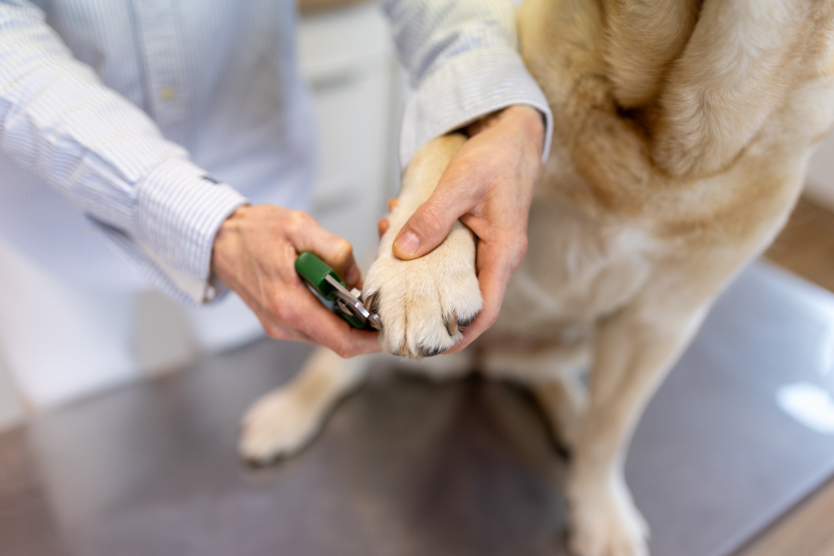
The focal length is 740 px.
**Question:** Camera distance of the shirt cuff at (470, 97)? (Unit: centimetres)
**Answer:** 47.0 cm

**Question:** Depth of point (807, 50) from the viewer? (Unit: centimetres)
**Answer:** 41.0 cm

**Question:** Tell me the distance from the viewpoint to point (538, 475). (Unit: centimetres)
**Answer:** 64.1 cm

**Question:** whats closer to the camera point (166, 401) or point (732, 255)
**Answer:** Point (732, 255)

